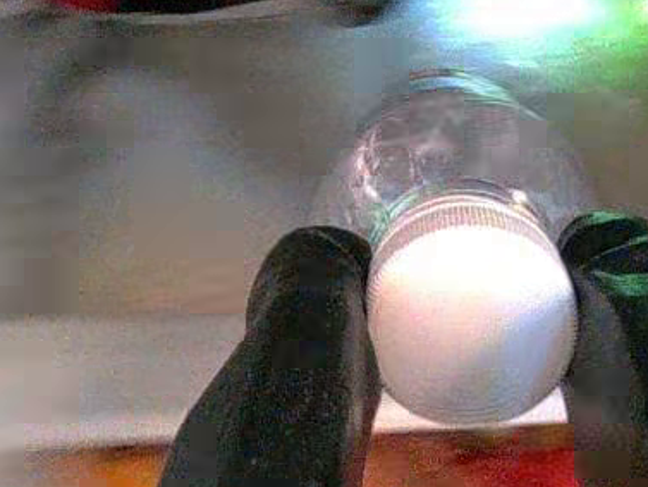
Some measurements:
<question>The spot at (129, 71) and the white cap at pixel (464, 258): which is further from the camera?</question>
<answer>The spot at (129, 71).</answer>
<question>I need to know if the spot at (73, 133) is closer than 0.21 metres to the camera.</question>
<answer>No.</answer>
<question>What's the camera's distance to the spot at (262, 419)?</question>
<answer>0.064 metres.</answer>
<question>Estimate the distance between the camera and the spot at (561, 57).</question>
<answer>0.331 metres.</answer>
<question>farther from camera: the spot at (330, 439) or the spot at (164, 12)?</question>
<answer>The spot at (164, 12).</answer>
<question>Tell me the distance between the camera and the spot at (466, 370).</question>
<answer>0.086 metres.</answer>
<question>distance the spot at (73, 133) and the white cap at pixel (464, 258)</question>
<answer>0.250 metres.</answer>
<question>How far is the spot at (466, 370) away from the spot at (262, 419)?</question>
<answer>0.032 metres.</answer>
